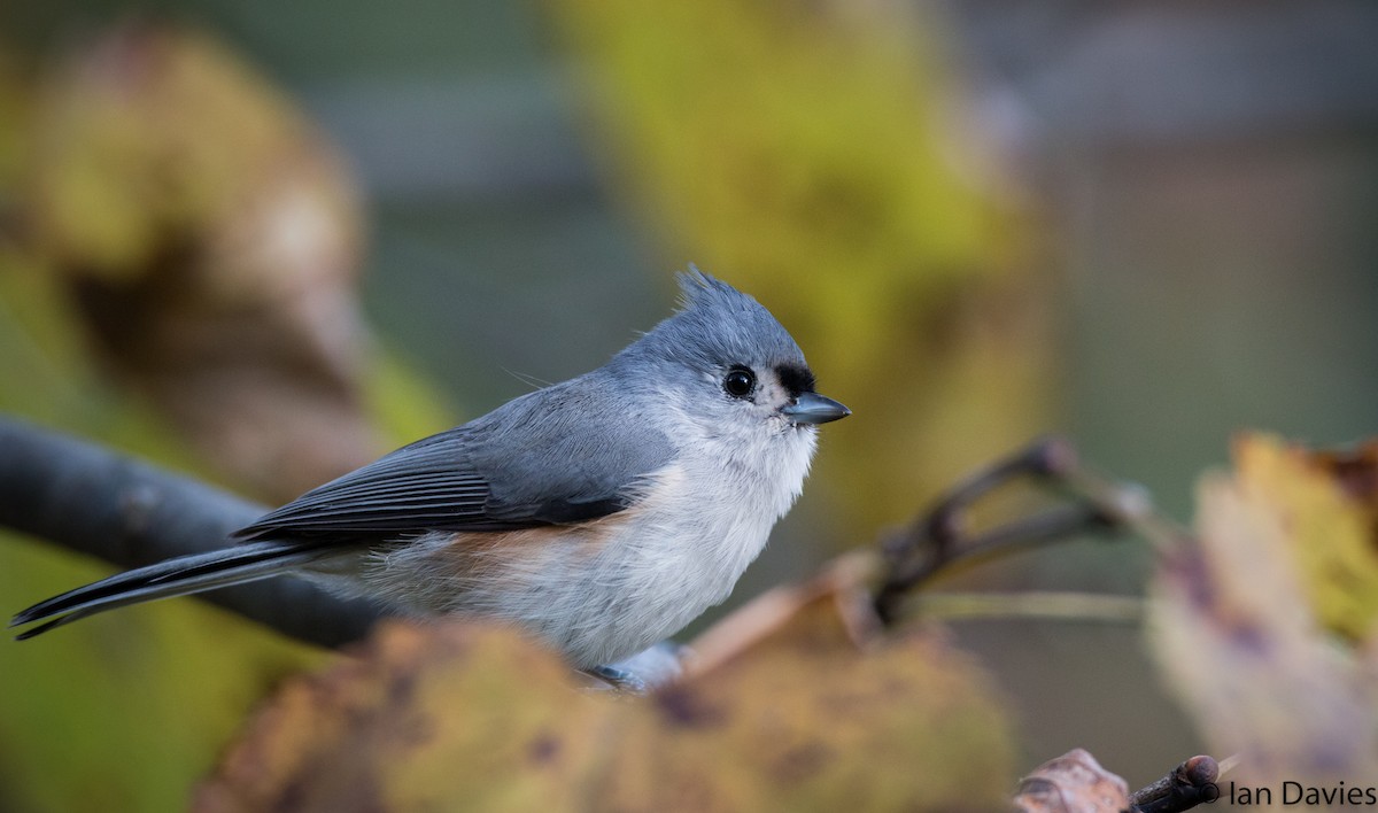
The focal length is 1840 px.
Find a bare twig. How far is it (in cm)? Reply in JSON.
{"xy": [1021, 533], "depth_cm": 29.4}
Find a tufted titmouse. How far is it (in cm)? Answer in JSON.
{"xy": [556, 495], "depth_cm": 30.3}
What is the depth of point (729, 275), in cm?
32.5
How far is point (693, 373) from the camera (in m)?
0.331
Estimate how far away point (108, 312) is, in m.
0.312
